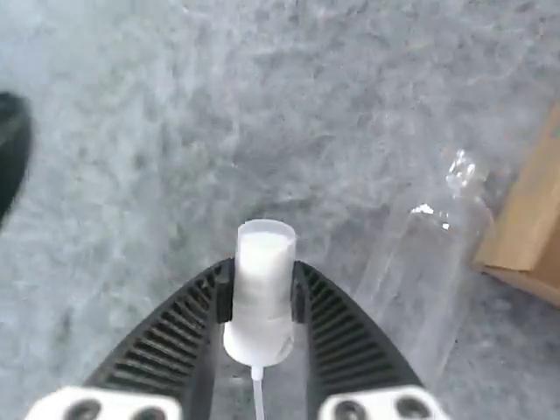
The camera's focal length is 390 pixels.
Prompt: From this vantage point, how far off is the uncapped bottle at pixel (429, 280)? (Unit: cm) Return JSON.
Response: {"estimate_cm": 18.6}

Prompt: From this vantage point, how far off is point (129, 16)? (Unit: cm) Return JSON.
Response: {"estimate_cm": 23.4}

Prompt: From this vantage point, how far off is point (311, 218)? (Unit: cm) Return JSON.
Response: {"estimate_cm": 19.9}

